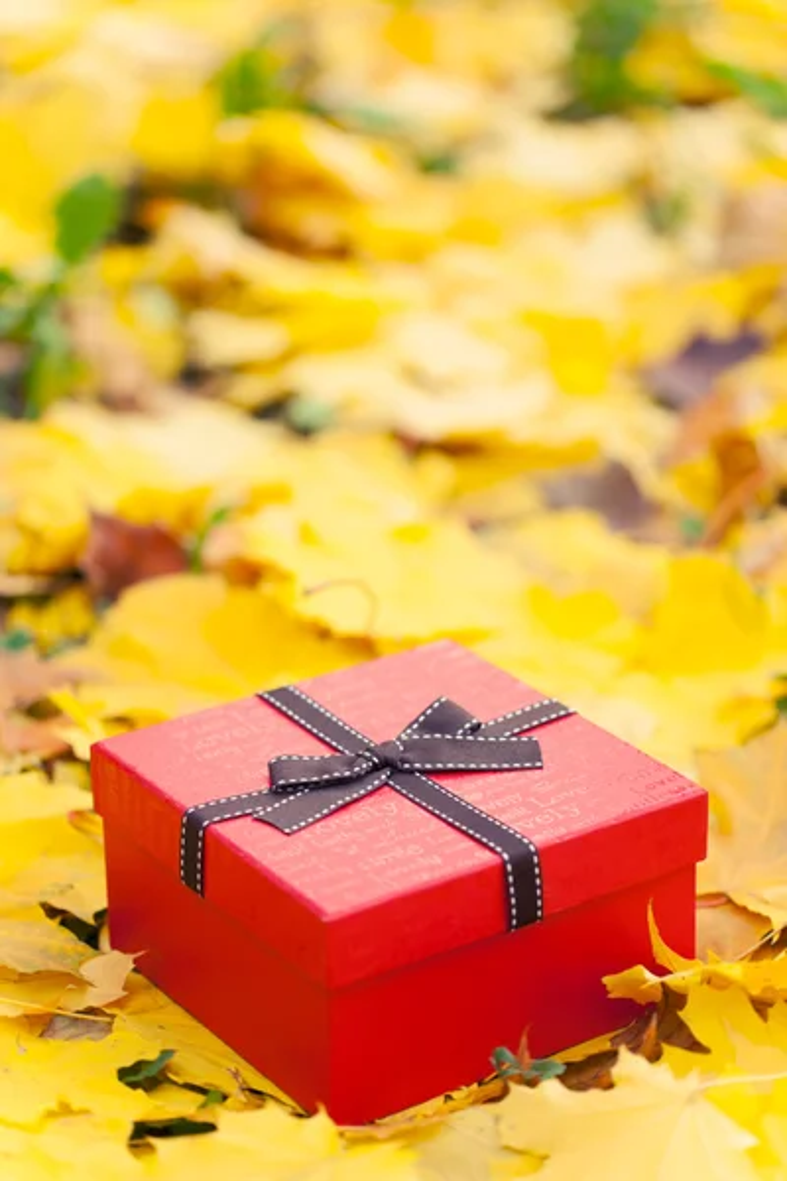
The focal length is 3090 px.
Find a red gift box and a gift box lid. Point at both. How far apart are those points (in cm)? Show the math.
Red gift box: pixel (394, 884), depth: about 100.4 cm
Gift box lid: pixel (388, 837), depth: about 103.4 cm
Difference across the image: about 1.3 cm
Depth difference = 103.4 - 100.4 = 3.0 cm
Straight-line distance = sqrt(difference across the image^2 + depth difference^2) = sqrt(1.3^2 + 3.0^2) = 3.3 cm
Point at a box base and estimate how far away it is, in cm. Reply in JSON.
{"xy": [394, 1006], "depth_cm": 101.8}
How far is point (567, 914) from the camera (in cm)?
104.7
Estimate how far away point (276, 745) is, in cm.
110.1
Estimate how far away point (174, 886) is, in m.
1.074
